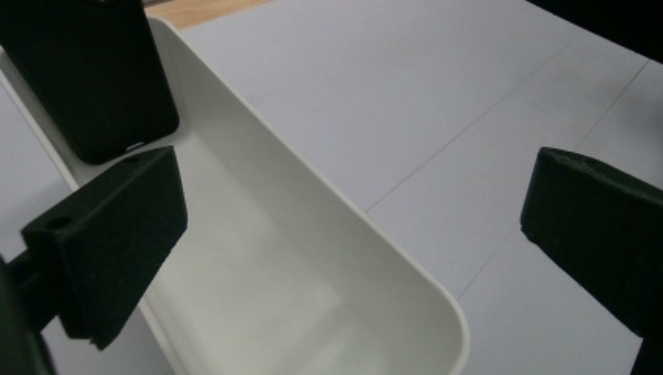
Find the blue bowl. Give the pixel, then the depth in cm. No blue bowl in view.
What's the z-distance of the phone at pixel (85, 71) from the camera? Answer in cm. Roughly 21.6 cm.
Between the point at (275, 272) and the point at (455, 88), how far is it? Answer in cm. Roughly 29.4 cm.
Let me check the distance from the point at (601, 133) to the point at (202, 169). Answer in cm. Roughly 42.0 cm.
